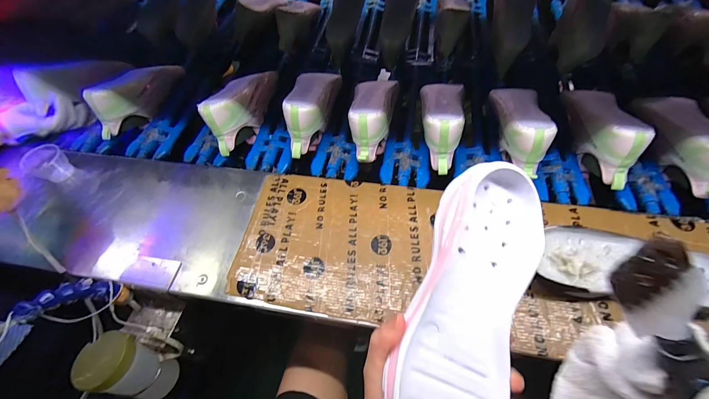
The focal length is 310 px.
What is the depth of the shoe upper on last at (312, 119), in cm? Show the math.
Edge pixels: (324, 73), (292, 158)
Physical size: about 17.8 cm
Size in pixels = sqrt((324 - 292)^2 + (158 - 73)^2) = 91 px
Depth = focal length * physical size / size in pixels = 310 * 17.8 / 91 = 60.6 cm
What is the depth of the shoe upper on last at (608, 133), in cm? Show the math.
Edge pixels: (561, 92), (639, 157)
Physical size: about 18.6 cm
Size in pixels = sqrt((639 - 561)^2 + (157 - 92)^2) = 102 px
Depth = focal length * physical size / size in pixels = 310 * 18.6 / 102 = 56.5 cm
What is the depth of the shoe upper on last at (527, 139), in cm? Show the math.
Edge pixels: (513, 88), (535, 178)
Physical size: about 16.8 cm
Size in pixels = sqrt((535 - 513)^2 + (178 - 88)^2) = 93 px
Depth = focal length * physical size / size in pixels = 310 * 16.8 / 93 = 56.0 cm
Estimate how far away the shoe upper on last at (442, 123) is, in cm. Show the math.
Edge pixels: (441, 83), (443, 175)
Physical size: about 17.1 cm
Size in pixels = sqrt((443 - 441)^2 + (175 - 83)^2) = 92 px
Depth = focal length * physical size / size in pixels = 310 * 17.1 / 92 = 57.6 cm
